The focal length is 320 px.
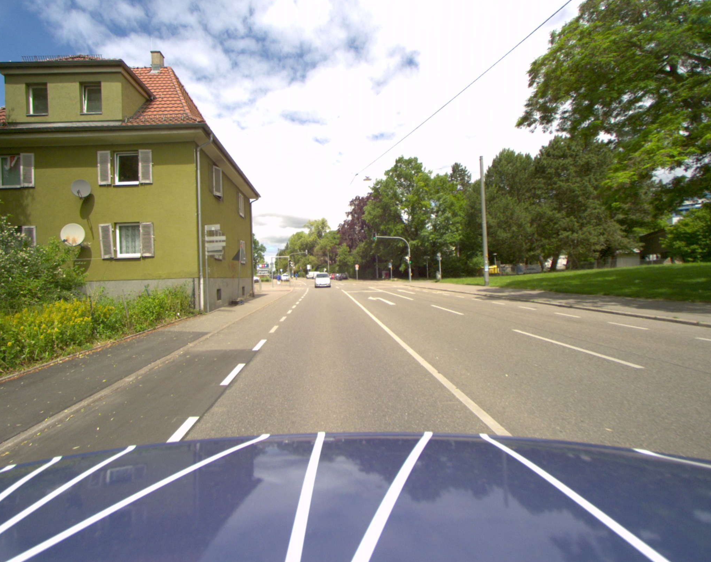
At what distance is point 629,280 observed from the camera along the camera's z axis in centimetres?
2021

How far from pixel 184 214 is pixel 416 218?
39.2 metres

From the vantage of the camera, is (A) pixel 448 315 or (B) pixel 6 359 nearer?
(B) pixel 6 359

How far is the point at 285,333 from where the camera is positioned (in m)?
8.68

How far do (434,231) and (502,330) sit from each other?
3960 centimetres

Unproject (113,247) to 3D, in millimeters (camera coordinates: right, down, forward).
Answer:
(-9058, -1232, 10847)

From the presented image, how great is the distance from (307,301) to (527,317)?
11.0 meters

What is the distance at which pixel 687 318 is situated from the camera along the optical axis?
10132 millimetres

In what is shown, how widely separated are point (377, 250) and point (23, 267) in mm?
46213

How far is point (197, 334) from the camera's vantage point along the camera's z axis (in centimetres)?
852

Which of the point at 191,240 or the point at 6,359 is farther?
the point at 191,240

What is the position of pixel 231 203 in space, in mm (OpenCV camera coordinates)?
(-6502, -3994, 15667)

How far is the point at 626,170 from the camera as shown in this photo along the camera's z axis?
1228cm

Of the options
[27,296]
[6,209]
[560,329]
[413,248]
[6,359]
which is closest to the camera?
[6,359]

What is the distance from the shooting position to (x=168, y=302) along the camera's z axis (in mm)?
9801

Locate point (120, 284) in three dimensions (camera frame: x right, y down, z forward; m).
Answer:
(-8.79, 0.15, 10.87)

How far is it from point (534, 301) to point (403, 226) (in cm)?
3371

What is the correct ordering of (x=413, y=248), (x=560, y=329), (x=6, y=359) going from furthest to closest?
(x=413, y=248) → (x=560, y=329) → (x=6, y=359)

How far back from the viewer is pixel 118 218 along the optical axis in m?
10.8

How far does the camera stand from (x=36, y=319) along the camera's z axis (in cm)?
533

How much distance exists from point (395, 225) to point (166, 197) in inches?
1570

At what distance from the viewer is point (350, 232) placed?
7054cm

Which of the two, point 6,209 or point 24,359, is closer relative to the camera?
point 24,359
